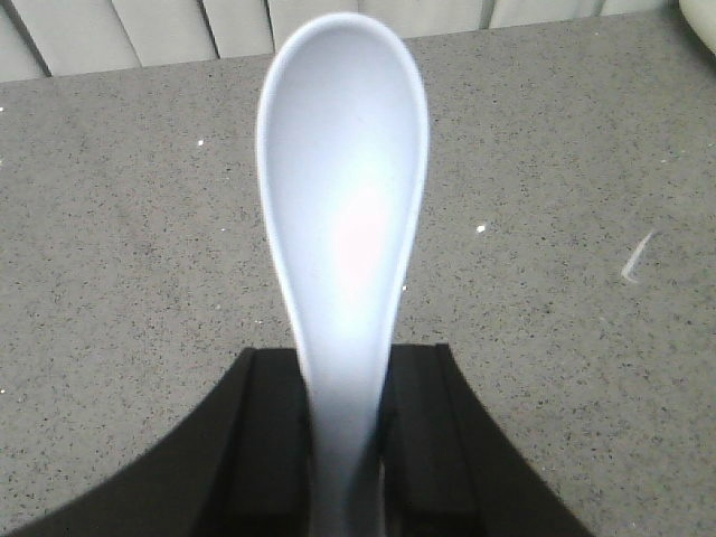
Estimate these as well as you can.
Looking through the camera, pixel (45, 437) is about 38.0 centimeters away.
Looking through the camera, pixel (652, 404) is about 37.2 centimeters away.
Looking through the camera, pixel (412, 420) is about 8.9 centimeters away.
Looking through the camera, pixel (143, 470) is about 7.2 centimeters away.
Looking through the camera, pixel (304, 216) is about 12.1 centimeters away.
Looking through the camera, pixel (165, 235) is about 47.2 centimeters away.
